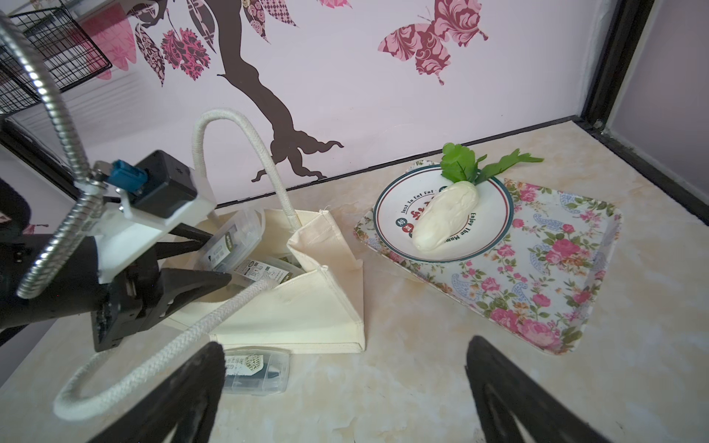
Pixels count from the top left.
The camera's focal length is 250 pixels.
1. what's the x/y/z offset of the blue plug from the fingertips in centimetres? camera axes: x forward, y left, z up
(5.7, 13.5, 7.1)
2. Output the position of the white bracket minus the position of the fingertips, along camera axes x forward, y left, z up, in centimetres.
(7.7, 13.4, 4.2)
